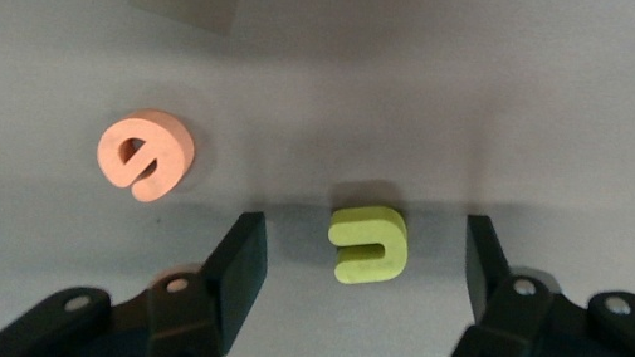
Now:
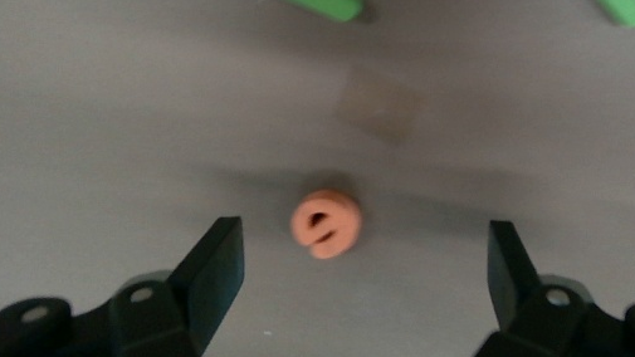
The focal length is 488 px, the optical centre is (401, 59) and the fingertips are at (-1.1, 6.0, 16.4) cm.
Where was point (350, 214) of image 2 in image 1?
[175, 138]
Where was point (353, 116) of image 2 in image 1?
[156, 0]
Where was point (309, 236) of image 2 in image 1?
[126, 174]
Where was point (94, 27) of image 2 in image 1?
out of view
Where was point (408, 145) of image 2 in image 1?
[236, 34]
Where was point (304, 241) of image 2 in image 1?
[121, 182]
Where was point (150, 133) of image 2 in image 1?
out of view
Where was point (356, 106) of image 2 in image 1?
out of view
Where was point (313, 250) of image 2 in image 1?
[134, 191]
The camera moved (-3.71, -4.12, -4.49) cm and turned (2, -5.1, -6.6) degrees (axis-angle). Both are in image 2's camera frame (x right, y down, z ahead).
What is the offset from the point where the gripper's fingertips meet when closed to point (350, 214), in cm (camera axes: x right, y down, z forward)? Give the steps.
Match in image 1: (175, 138)
Lens distortion: small
Corrected for the turn = (175, 138) rotated by (-2, 5.1, 6.6) degrees = (217, 129)
Parallax in x = 217 − 350 = -133 px
Pixels from centre = 217 − 401 = -184 px
Depth = (focal length × move right − pixels from centre × move ahead) / parallax = (488 × (-3.71) − (-184) × (-4.49)) / (-133) = (-1810.48 − 826.16) / (-133) = -2636.64 / (-133) = 19.8 cm
Right of the camera = (x − centre x) × depth / focal length = (350 − 401) × 19.8 / 488 = -2.1 cm
Down from the camera = (y − centre y) × depth / focal length = (214 − 59) × 19.8 / 488 = 6.3 cm
From the fingertips = (right, down, depth) − fingertips = (-2.1, 6.3, 19.8) − (-1.1, 6.0, 16.4) = (-1.0, 0.3, 3.4) cm
If I closed now, would that point be between the fingertips? no
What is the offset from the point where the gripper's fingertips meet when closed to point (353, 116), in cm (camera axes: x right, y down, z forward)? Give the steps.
Match in image 1: (156, 0)
Lens distortion: small
Corrected for the turn = (156, 0) rotated by (-2, 5.1, 6.6) degrees = (216, -5)
Parallax in x = 216 − 353 = -137 px
Pixels from centre = 216 − 401 = -185 px
Depth = (focal length × move right − pixels from centre × move ahead) / parallax = (488 × (-3.71) − (-185) × (-4.49)) / (-137) = (-1810.48 − 830.65) / (-137) = -2641.13 / (-137) = 19.3 cm
Right of the camera = (x − centre x) × depth / focal length = (353 − 401) × 19.3 / 488 = -1.9 cm
Down from the camera = (y − centre y) × depth / focal length = (116 − 59) × 19.3 / 488 = 2.3 cm
From the fingertips = (right, down, depth) − fingertips = (-1.9, 2.3, 19.3) − (-1.1, 6.0, 16.4) = (-0.8, -3.7, 2.9) cm
If I closed now, would that point be between the fingertips? no
